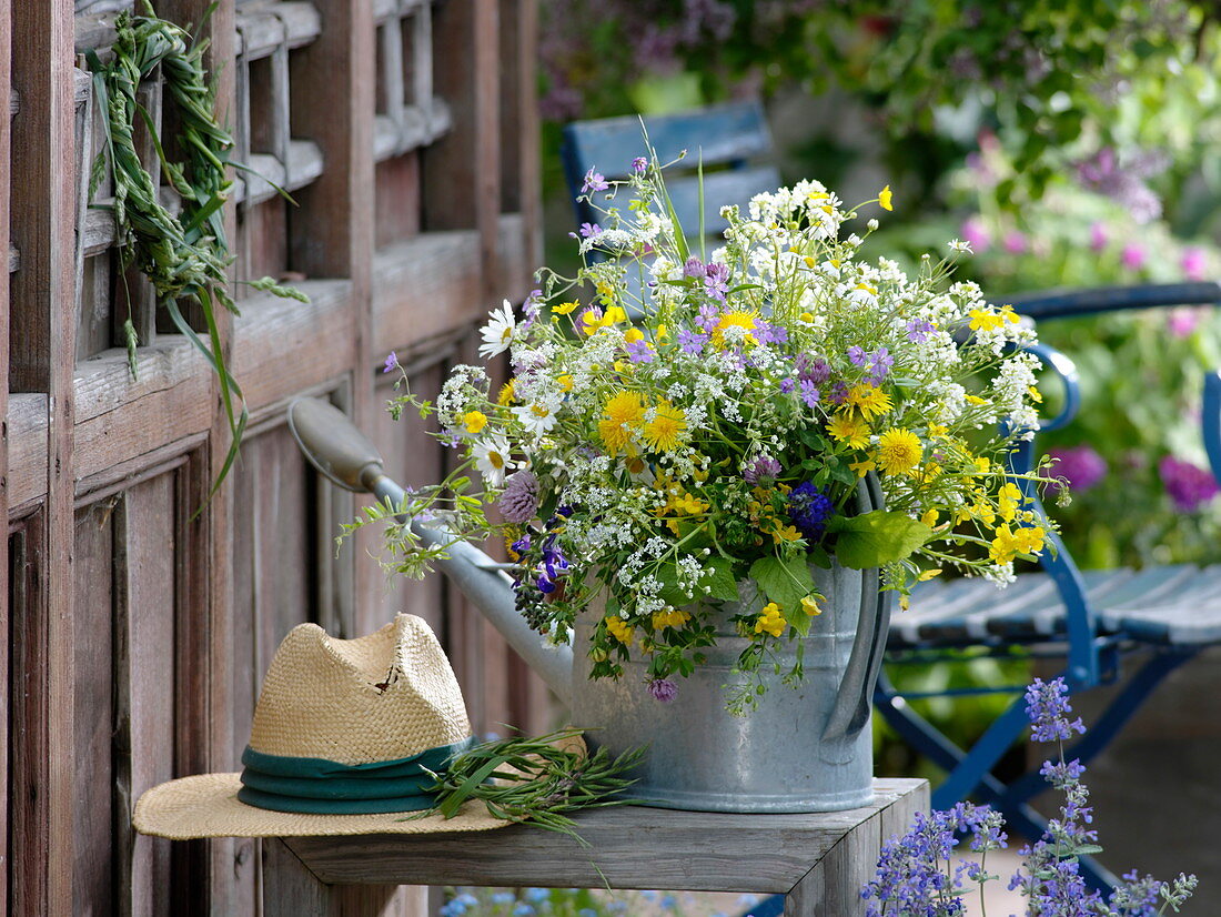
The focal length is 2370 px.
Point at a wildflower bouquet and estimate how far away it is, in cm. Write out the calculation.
Position in the image: (732, 427)
Endpoints: (370, 511), (1035, 379)
Span in the image = sqrt((1035 - 370)^2 + (511 - 379)^2) = 678 px
Physical span: about 49.0 cm
Distance = focal length * physical span / span in the image = 2370 * 49.0 / 678 = 171.3 cm
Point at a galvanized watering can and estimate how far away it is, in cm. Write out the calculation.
Position in the image: (694, 725)
Endpoints: (289, 417), (869, 769)
Span in the image = sqrt((869 - 289)^2 + (769 - 417)^2) = 678 px
Physical span: about 50.2 cm
Distance = focal length * physical span / span in the image = 2370 * 50.2 / 678 = 175.5 cm
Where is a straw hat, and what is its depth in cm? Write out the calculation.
Position in the image: (333, 746)
Endpoints: (139, 830), (458, 687)
Span in the image = sqrt((458 - 139)^2 + (830 - 687)^2) = 350 px
Physical span: about 26.3 cm
Distance = focal length * physical span / span in the image = 2370 * 26.3 / 350 = 178.1 cm
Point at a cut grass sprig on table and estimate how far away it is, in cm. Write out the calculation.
Position in the image: (536, 781)
Endpoints: (434, 787), (632, 778)
Span in the image = sqrt((632 - 434)^2 + (787 - 778)^2) = 198 px
Physical span: about 14.8 cm
Distance = focal length * physical span / span in the image = 2370 * 14.8 / 198 = 177.2 cm
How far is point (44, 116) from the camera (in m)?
1.667
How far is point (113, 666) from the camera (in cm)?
185.1
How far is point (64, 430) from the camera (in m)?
1.696
